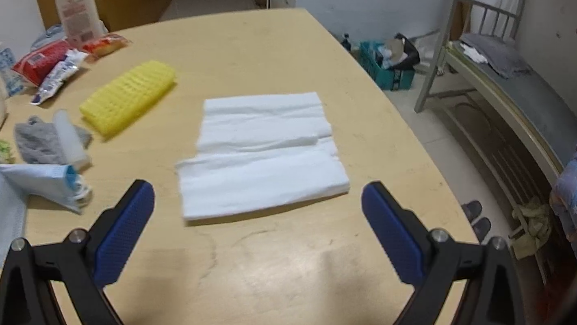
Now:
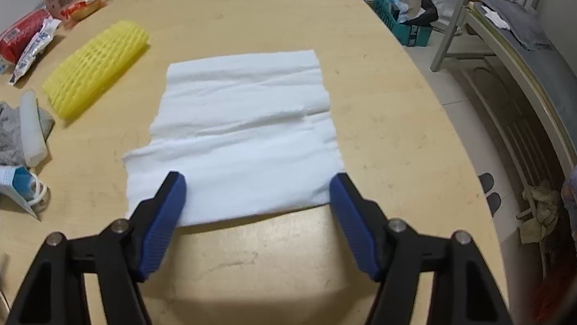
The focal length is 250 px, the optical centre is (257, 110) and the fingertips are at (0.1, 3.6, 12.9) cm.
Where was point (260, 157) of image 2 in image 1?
[286, 166]
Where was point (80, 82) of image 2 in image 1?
[123, 105]
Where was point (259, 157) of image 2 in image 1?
[285, 166]
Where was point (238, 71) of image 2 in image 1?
[261, 107]
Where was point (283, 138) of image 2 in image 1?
[302, 154]
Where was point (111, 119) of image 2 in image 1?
[151, 137]
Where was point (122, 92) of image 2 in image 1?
[159, 118]
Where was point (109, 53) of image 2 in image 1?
[147, 85]
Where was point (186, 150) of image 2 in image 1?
[230, 161]
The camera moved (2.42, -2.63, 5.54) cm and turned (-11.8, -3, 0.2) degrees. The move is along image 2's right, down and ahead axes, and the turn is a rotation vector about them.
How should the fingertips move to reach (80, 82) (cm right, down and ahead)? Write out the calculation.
Same point in image 1: (123, 105)
Lens distortion: too large to triangulate
Depth by eye ≈ 16.6 cm
Right of the camera ≈ -14.5 cm
Down from the camera ≈ -2.3 cm
Offset = (right, down, depth) - fingertips = (-14.5, -2.3, 16.6) - (0.1, 3.6, 12.9) = (-14.6, -5.9, 3.7) cm
Between the fingers? no
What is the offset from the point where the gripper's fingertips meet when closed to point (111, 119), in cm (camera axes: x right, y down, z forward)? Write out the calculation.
Same point in image 1: (151, 137)
Lens distortion: too large to triangulate
Depth by eye ≈ 16.6 cm
Right of the camera ≈ -11.1 cm
Down from the camera ≈ 0.7 cm
Offset = (right, down, depth) - fingertips = (-11.1, 0.7, 16.6) - (0.1, 3.6, 12.9) = (-11.2, -2.9, 3.7) cm
Between the fingers? no
